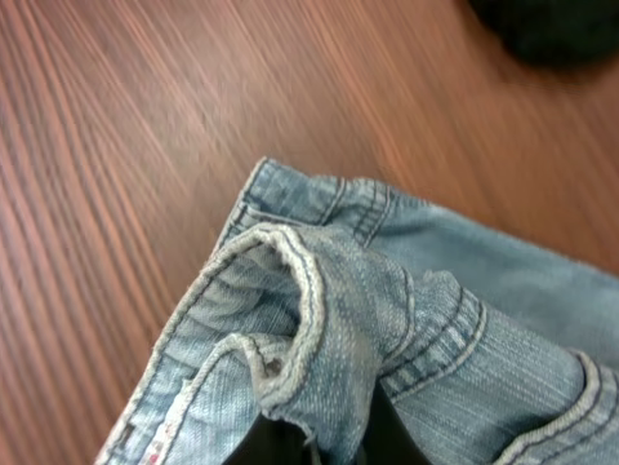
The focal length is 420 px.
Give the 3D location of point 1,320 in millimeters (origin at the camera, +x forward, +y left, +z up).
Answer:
(183, 129, -37)

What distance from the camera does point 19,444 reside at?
0.580 feet

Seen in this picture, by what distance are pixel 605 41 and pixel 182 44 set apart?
234mm

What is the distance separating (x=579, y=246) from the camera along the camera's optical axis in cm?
23.8

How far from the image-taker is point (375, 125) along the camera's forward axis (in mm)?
226

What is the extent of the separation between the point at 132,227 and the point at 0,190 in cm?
5.7

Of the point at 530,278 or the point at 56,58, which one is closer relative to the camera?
the point at 56,58

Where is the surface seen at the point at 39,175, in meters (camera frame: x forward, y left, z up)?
(0.194, 0.121, 0.026)

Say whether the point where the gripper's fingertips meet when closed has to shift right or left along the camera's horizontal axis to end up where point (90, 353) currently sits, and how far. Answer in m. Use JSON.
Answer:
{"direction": "left", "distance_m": 0.099}

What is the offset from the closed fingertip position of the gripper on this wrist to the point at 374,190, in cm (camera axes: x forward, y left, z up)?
(11.9, -2.9, 5.5)

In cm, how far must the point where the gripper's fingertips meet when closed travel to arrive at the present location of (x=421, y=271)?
12.7

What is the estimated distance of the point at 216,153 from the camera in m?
0.21

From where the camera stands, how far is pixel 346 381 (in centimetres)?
7.7

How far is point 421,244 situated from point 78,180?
16.8 centimetres

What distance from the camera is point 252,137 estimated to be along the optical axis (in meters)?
0.21

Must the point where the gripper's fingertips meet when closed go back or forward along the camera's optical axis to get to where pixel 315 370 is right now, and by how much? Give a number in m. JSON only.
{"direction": "back", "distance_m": 0.018}

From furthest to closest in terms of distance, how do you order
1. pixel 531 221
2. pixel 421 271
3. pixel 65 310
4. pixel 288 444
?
1. pixel 531 221
2. pixel 421 271
3. pixel 65 310
4. pixel 288 444

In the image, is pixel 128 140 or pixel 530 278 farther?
pixel 530 278

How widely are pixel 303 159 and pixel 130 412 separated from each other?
0.458 feet

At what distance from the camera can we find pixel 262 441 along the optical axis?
0.201 feet

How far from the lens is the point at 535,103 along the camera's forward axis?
0.25 m

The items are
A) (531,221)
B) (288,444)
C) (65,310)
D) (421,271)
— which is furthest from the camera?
(531,221)

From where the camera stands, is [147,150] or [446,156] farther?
[446,156]

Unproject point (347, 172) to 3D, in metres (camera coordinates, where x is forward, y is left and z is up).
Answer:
(0.219, -0.020, 0.031)

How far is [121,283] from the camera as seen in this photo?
193 millimetres

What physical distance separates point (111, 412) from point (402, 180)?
0.580 feet

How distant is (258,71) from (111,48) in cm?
7.1
